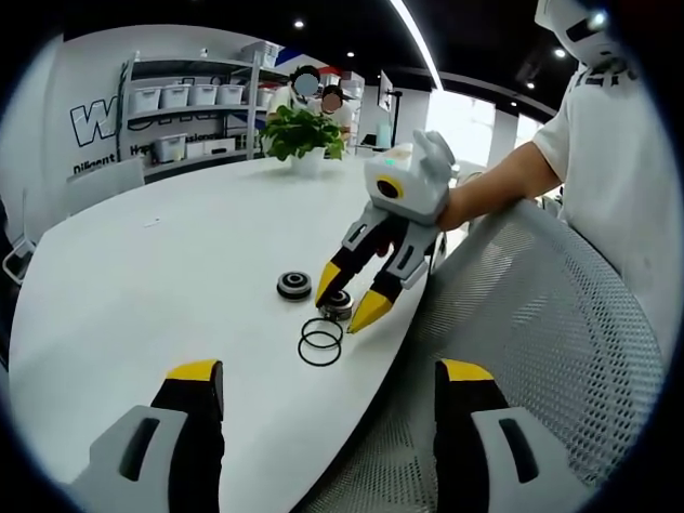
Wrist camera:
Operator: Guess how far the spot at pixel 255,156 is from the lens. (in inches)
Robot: The camera is 99.2 inches from the spot at pixel 255,156.
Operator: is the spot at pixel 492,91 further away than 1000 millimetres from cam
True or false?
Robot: True.
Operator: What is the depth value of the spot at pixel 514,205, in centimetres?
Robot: Estimated at 24.9 centimetres.
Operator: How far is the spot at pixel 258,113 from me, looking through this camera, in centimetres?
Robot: Estimated at 250.9 centimetres.
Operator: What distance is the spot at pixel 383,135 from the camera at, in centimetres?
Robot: 196.2 centimetres.
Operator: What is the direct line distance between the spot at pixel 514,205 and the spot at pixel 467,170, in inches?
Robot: Approximately 216.8 inches.
